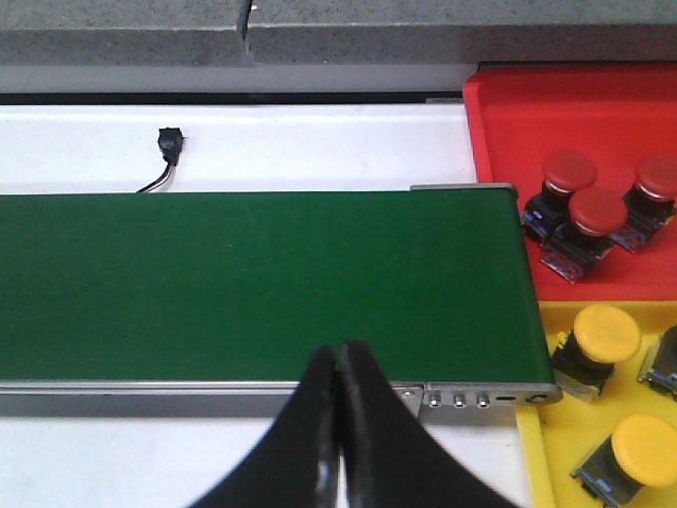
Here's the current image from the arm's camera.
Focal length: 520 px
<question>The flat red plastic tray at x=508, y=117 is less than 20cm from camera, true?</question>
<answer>No.</answer>
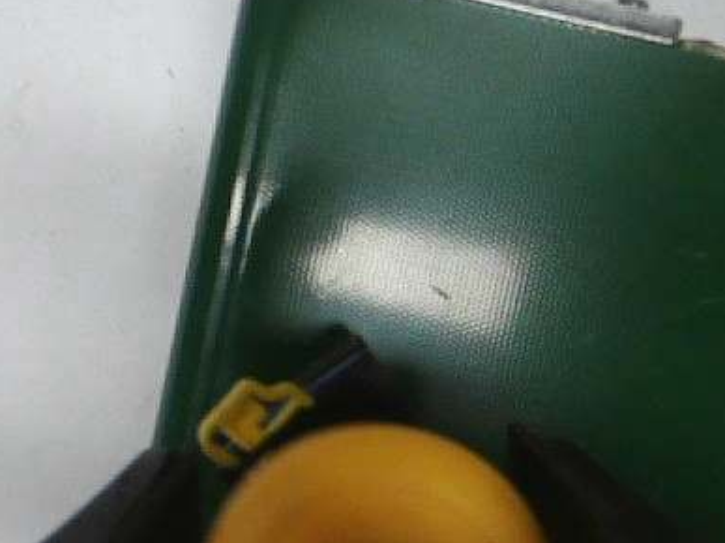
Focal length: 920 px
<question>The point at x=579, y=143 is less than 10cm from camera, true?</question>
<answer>No.</answer>
